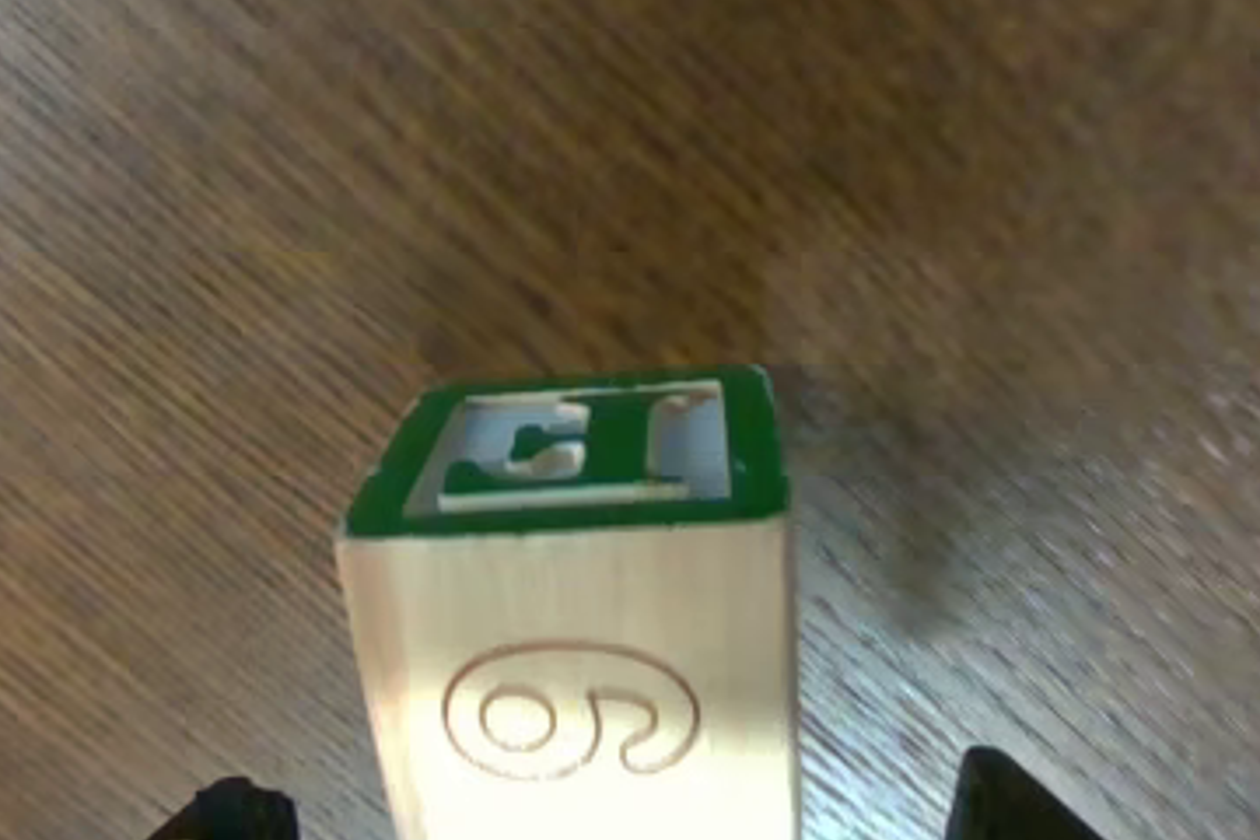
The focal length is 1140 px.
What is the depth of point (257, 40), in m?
0.093
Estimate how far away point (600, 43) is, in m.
0.091
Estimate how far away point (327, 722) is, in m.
0.119
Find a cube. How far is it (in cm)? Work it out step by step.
Location: (565, 572)
Edges: (355, 650), (792, 626)
Apparent size = sqrt((792 - 355)**2 + (650 - 626)**2) = 438 px
Actual size ~ 3.0 cm
Depth = focal length * actual size / apparent size = 1140 * 3.0 / 438 = 7.8 cm
